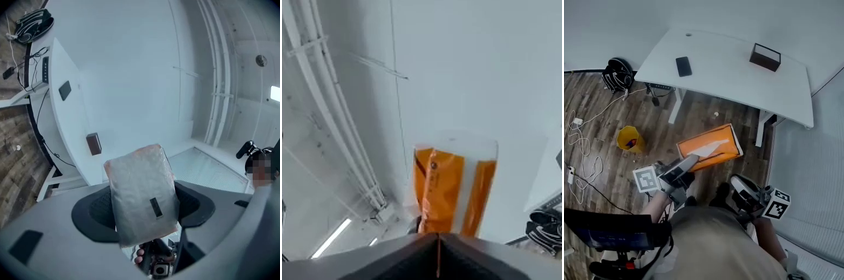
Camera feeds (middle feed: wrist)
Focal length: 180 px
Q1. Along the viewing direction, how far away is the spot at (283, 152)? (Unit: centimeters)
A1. Maybe 279 centimeters.

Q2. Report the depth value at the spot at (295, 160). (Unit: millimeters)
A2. It's roughly 3014 millimeters from the lens.

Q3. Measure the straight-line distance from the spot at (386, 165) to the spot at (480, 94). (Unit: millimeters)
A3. 2752 millimeters or so.

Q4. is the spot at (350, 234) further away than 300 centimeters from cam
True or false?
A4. True

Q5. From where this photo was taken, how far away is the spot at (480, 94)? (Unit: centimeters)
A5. About 131 centimeters.

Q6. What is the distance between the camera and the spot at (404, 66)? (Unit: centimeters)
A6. That's 163 centimeters.

